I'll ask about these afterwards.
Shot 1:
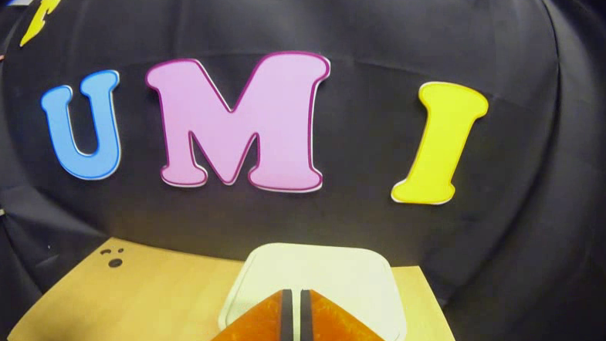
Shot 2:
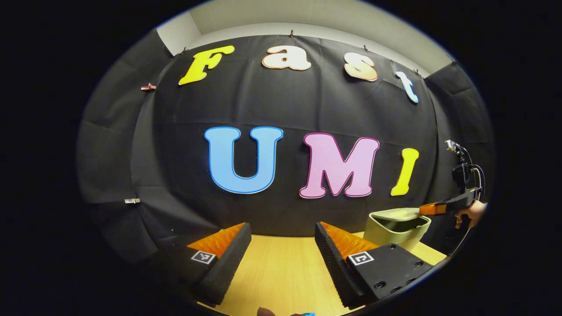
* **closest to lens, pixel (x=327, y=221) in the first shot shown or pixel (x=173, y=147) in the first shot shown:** pixel (x=173, y=147) in the first shot shown
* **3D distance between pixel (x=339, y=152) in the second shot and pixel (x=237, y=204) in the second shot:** 51.7 centimeters
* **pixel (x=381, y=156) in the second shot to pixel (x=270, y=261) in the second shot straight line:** 73.5 centimeters
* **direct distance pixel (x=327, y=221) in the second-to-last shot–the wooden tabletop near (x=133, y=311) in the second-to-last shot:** 56.7 centimeters
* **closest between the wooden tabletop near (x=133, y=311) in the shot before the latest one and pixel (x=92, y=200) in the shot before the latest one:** the wooden tabletop near (x=133, y=311) in the shot before the latest one
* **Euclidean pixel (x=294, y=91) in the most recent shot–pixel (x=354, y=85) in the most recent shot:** 30.8 centimeters
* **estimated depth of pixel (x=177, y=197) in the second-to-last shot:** 52.0 centimeters
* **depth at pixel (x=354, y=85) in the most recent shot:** 51.5 centimeters
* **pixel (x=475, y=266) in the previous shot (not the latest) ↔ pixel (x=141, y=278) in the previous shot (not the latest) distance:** 102.6 centimeters
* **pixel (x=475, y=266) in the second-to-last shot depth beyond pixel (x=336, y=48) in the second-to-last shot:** 21.6 centimeters
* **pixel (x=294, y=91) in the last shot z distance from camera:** 52.8 centimeters
